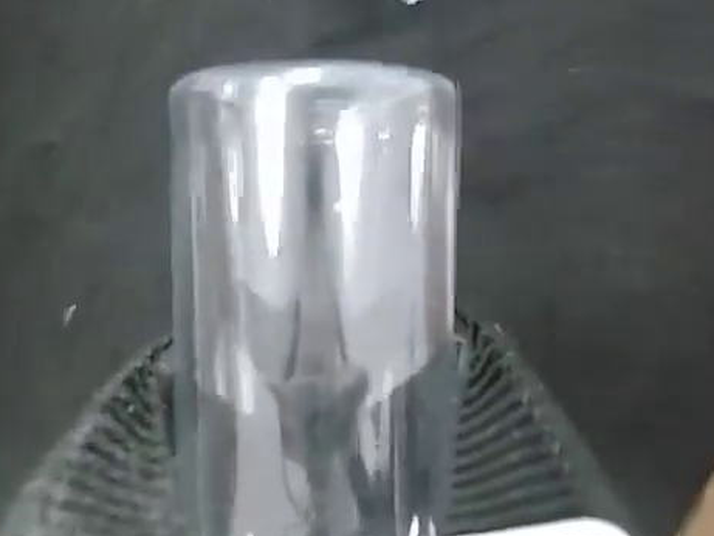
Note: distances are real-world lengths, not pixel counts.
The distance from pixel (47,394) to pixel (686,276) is 0.154 m.
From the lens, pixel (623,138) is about 0.171 m away.
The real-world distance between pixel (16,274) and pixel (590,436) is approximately 0.140 m.
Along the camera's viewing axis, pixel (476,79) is 0.169 m out.
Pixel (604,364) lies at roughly 0.170 m from the camera.
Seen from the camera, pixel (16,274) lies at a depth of 0.161 m.
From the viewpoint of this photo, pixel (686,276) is 0.172 m away.
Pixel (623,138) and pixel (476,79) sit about 0.039 m from each other.
